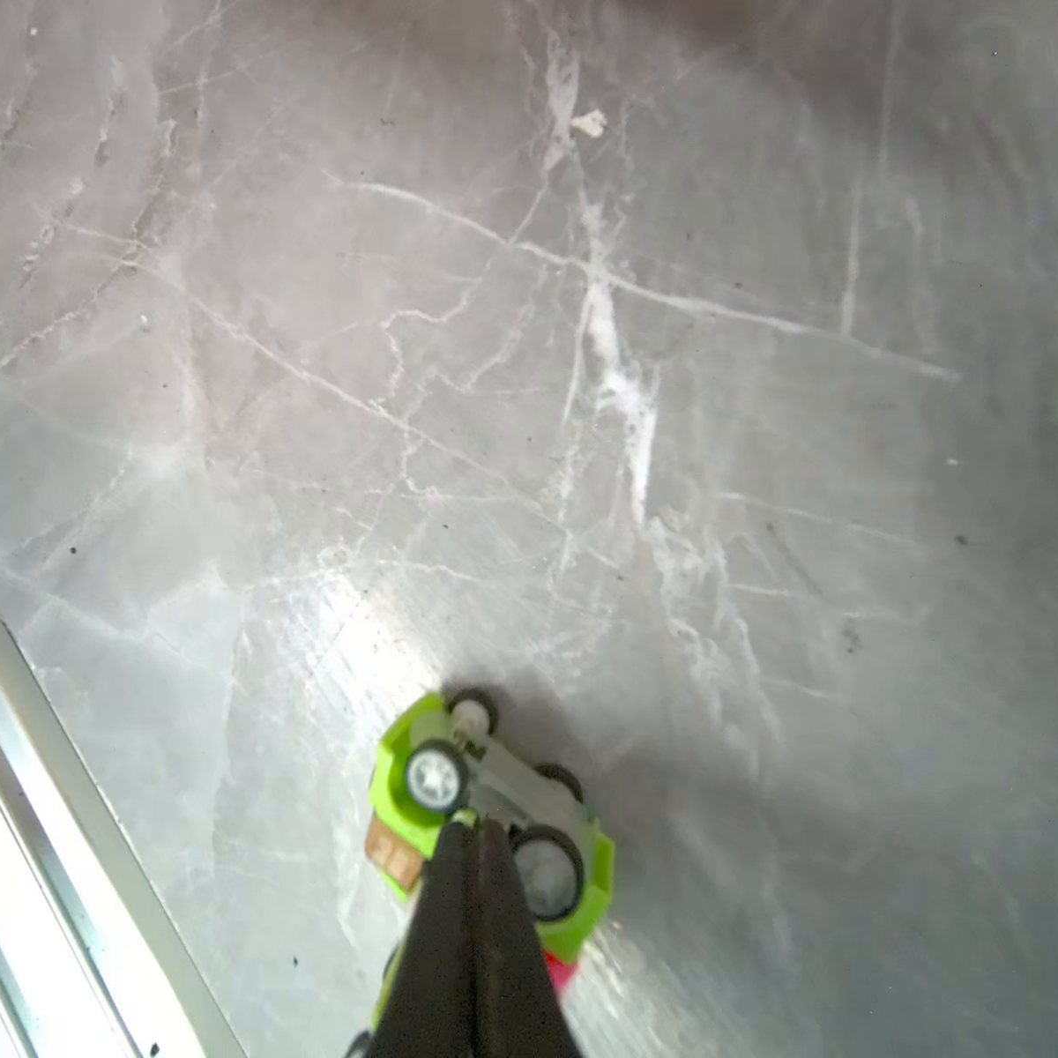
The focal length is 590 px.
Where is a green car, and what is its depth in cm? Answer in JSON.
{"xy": [446, 769], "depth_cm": 10.7}
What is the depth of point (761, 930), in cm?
11.4
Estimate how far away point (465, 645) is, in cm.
13.4
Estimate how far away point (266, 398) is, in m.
0.153
